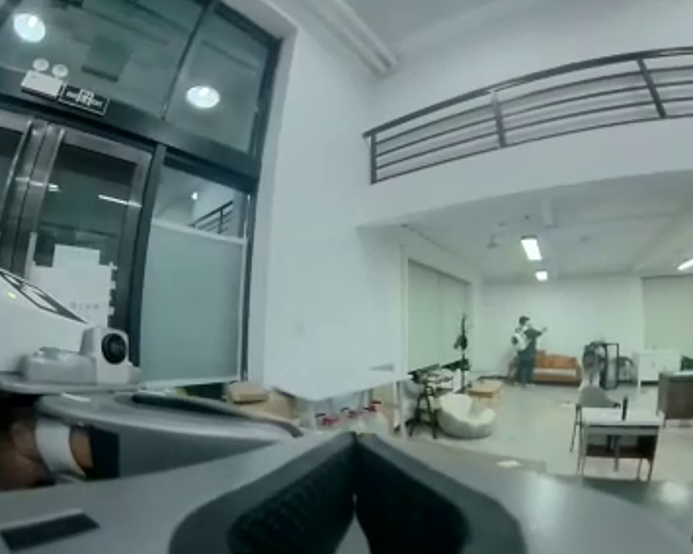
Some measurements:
the spot at 613,250 range from camera:
3.92 meters.
camera-to-spot at 586,145 distance:
1.87 meters.
measured depth of the spot at 350,80:
3.49 meters.
depth at the spot at 449,344:
5.64 meters.
